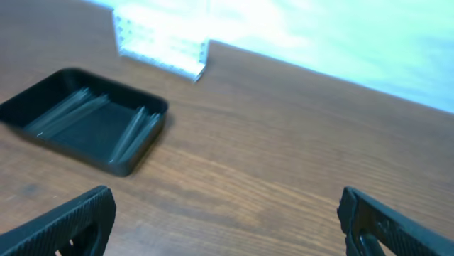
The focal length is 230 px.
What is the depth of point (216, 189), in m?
0.32
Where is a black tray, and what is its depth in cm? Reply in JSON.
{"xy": [87, 141], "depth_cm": 33.0}
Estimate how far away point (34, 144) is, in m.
0.31
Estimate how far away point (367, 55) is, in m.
0.55
